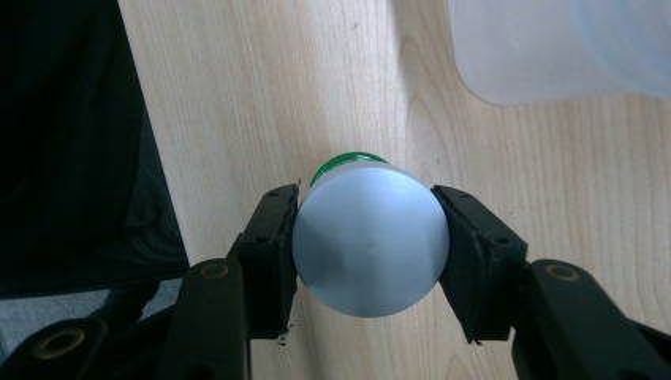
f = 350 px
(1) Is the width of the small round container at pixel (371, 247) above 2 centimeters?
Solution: Yes
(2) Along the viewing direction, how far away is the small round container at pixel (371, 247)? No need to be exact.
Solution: About 0.08 meters from the camera.
